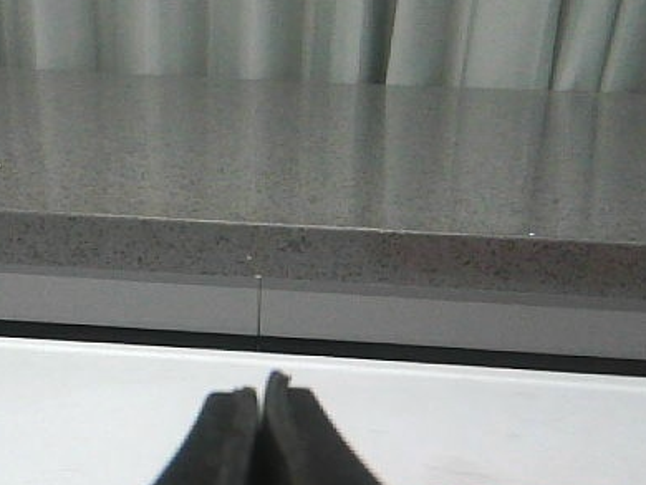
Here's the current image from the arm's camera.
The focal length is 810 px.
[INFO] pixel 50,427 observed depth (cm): 46.9
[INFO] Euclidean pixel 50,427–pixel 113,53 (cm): 79.1
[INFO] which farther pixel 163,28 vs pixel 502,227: pixel 163,28
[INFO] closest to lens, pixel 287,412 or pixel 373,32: pixel 287,412
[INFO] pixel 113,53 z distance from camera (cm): 114.8
